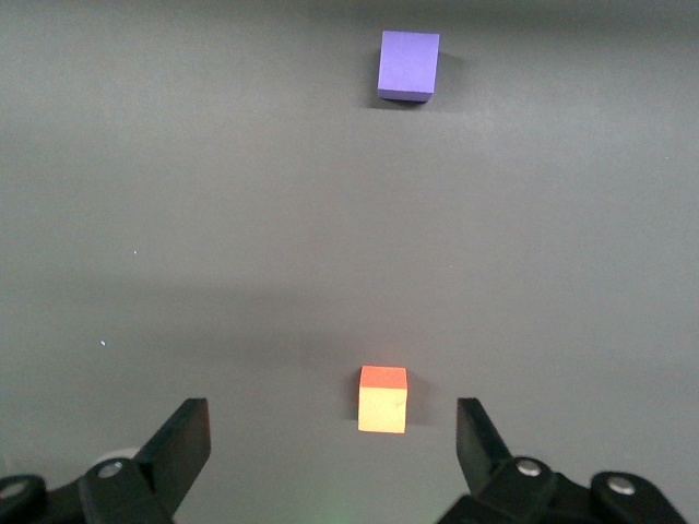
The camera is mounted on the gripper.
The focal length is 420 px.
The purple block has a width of 5.9 cm.
